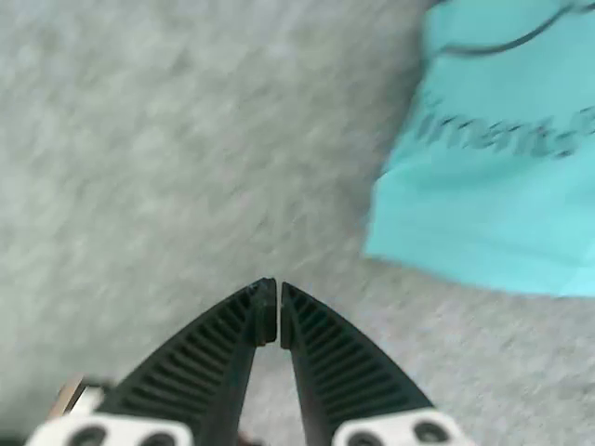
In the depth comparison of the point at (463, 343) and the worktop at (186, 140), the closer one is the worktop at (186, 140).
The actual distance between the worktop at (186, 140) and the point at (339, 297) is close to 11.4 cm.
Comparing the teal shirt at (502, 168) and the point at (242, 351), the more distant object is the teal shirt at (502, 168).
